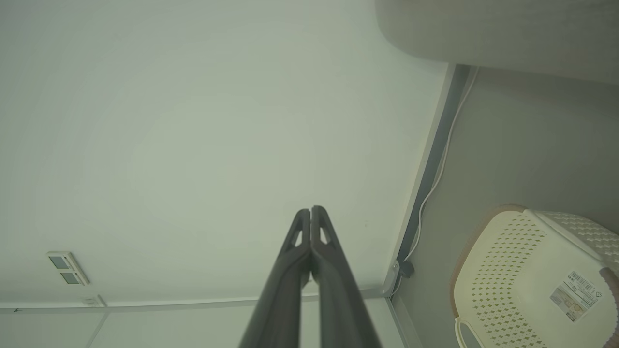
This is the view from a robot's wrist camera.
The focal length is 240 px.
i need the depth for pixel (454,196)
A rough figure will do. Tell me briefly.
Relative to the camera, pixel (454,196) sits at a depth of 57 centimetres.
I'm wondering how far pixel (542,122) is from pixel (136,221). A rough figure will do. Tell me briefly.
The distance separating pixel (136,221) and pixel (542,122) is roughly 90 centimetres.
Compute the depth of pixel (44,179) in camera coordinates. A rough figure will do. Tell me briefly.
Looking through the camera, pixel (44,179) is about 55 centimetres away.
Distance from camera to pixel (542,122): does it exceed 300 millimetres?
Yes.
